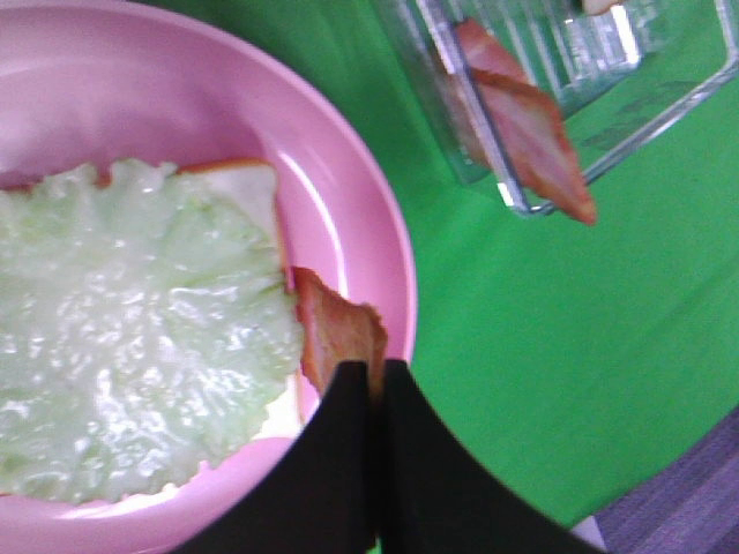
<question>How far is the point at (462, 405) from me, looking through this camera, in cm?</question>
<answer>The point at (462, 405) is at a depth of 28.3 cm.</answer>
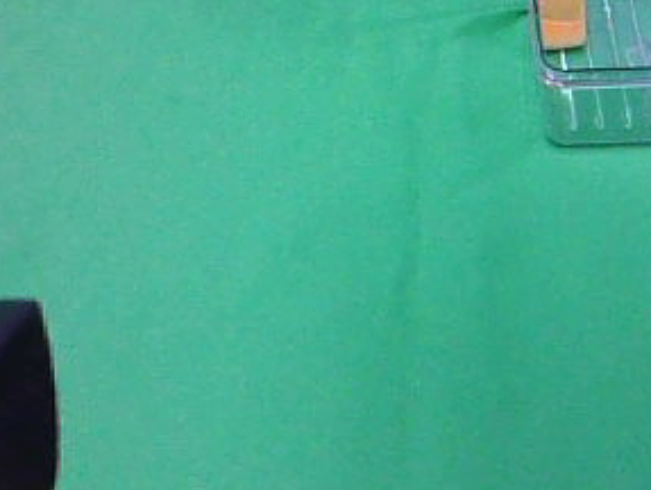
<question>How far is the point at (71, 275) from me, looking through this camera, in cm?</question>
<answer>The point at (71, 275) is at a depth of 42.7 cm.</answer>
